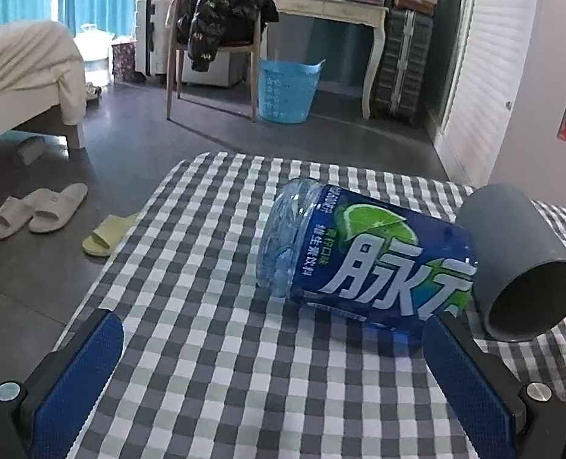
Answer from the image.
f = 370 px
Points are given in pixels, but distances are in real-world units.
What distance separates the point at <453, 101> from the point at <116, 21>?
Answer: 2.75 m
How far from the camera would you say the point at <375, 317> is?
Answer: 0.19 m
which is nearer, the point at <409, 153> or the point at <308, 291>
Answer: the point at <308, 291>
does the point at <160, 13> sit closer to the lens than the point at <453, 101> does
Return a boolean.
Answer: false
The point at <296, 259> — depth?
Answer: 0.18 m
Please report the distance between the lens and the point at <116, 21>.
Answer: 2.61 m
